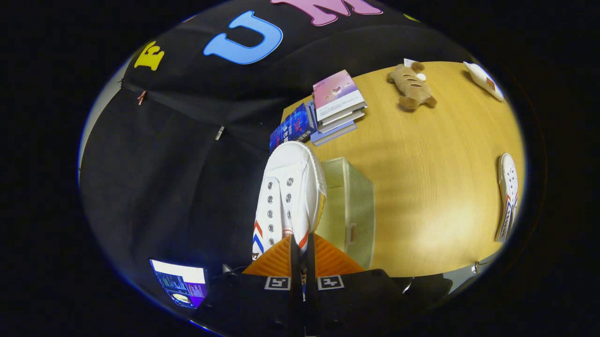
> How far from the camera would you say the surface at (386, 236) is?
30.1 cm.
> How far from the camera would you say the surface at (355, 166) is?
42.3 cm.
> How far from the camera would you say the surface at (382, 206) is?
33.5 cm.
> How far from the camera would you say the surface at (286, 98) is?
79.7 cm.
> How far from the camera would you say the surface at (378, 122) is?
40.4 cm.
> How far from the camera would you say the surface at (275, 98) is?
79.9 cm.
